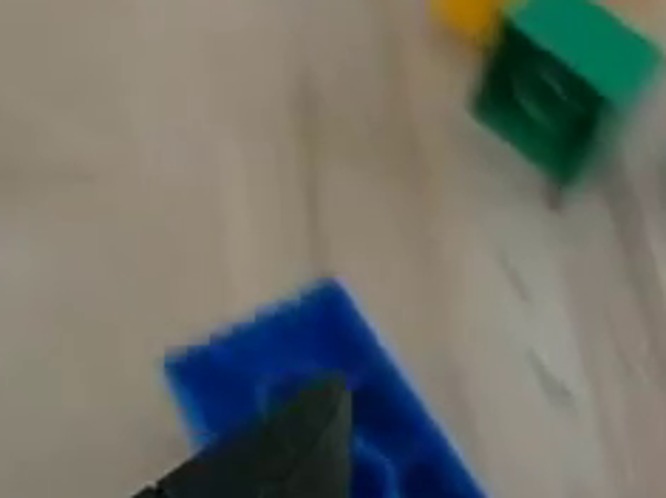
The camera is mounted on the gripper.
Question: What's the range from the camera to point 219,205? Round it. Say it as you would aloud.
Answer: nineteen centimetres

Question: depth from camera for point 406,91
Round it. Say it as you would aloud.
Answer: twenty-one centimetres

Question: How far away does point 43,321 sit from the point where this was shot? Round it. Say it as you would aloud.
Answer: seventeen centimetres

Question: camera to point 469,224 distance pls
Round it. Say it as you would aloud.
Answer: nineteen centimetres

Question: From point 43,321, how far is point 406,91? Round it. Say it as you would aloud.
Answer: nine centimetres

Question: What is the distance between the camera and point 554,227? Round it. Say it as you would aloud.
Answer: nineteen centimetres

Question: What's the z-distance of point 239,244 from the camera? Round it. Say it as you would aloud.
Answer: eighteen centimetres

